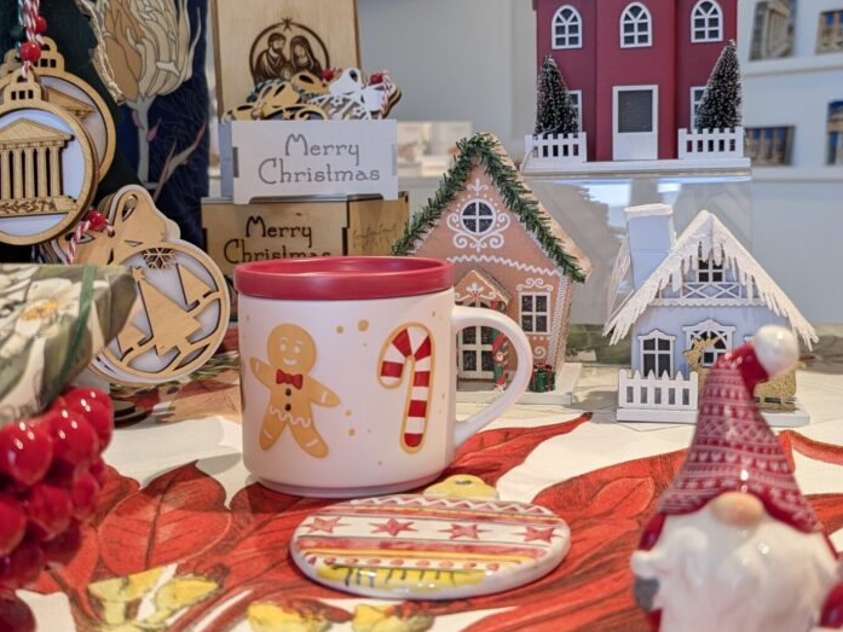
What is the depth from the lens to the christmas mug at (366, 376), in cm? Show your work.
Edges: (240, 372), (533, 372)
Physical span across the view ≈ 12.4 cm
Span in the image = 533 - 240 = 293 px
Focal length ≈ 1090 px
Depth = focal length · physical span / span in the image = 1090 · 12.4 / 293 = 46.1 cm
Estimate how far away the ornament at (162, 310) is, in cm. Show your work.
Edges: (83, 220), (199, 370)
Physical span across the view ≈ 10.6 cm
Span in the image = √((199 - 83)² + (370 - 220)²) = 190 px
Depth = focal length · physical span / span in the image = 1090 · 10.6 / 190 = 60.8 cm
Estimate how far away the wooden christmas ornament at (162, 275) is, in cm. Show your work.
Edges: (81, 221), (198, 369)
Physical span across the view ≈ 10.6 cm
Span in the image = √((198 - 81)² + (369 - 221)²) = 189 px
Depth = focal length · physical span / span in the image = 1090 · 10.6 / 189 = 61.1 cm
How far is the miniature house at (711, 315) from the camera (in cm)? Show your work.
Edges: (666, 205), (666, 422)
Physical span across the view ≈ 11.5 cm
Span in the image = 422 - 205 = 217 px
Depth = focal length · physical span / span in the image = 1090 · 11.5 / 217 = 57.8 cm
